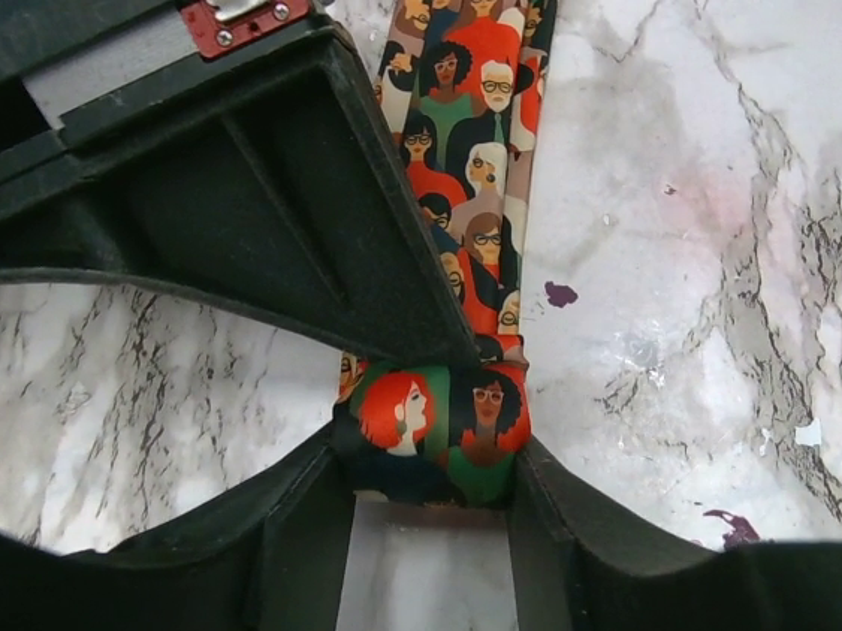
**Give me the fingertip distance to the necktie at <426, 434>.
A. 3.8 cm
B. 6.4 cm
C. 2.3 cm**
C. 2.3 cm

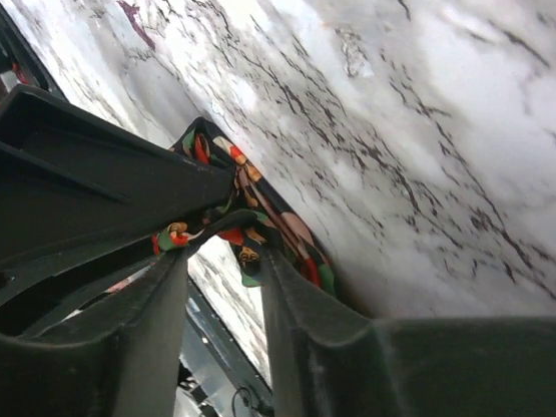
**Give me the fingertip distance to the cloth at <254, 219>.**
1.8 cm

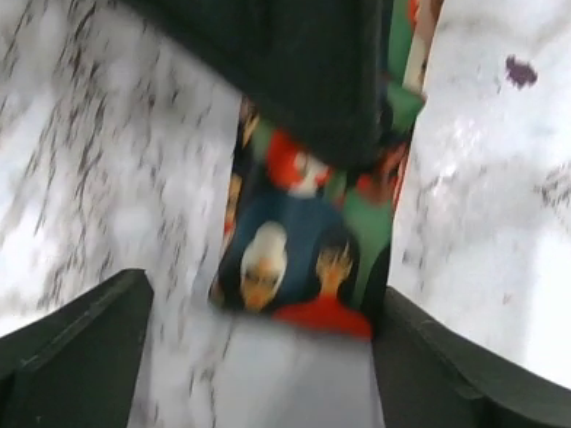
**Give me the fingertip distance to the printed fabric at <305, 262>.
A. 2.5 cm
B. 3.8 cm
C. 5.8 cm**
A. 2.5 cm

